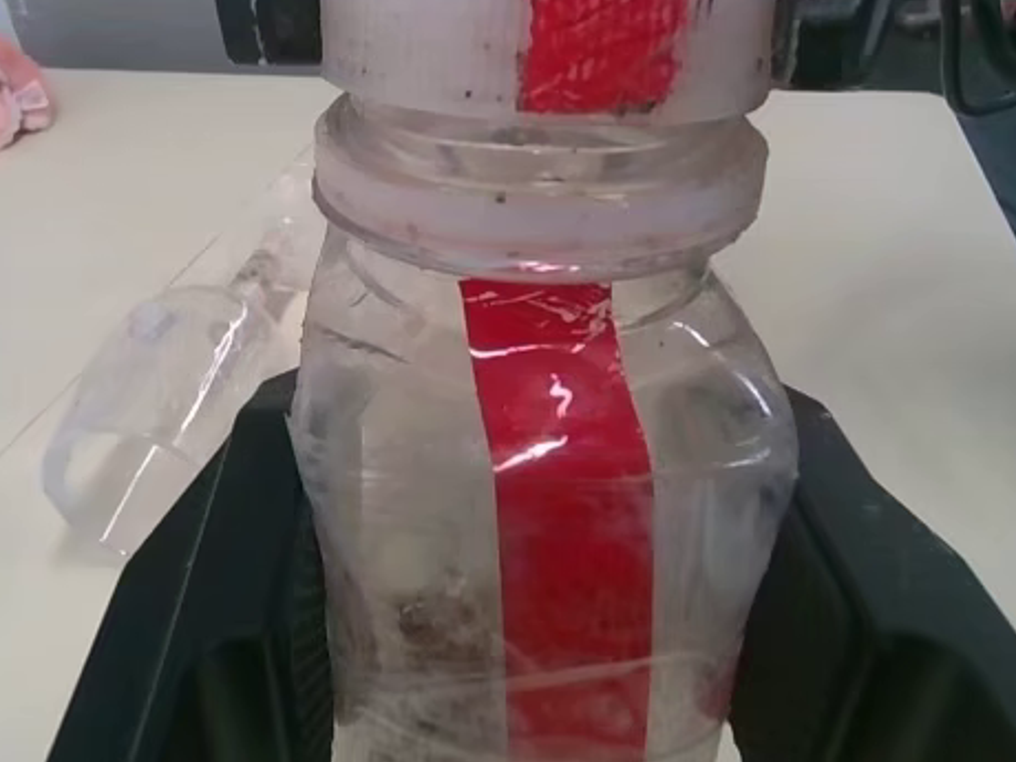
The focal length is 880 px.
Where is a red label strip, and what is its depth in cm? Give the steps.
Location: (564, 436)
Endpoints: (503, 560), (653, 547)
Apparent size = sqrt((653 - 503)**2 + (560 - 547)**2) = 151 px
Actual size ~ 1.1 cm
Depth = focal length * actual size / apparent size = 880 * 1.1 / 151 = 6.4 cm
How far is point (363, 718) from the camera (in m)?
0.072
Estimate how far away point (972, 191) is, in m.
0.473
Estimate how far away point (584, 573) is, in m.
0.063
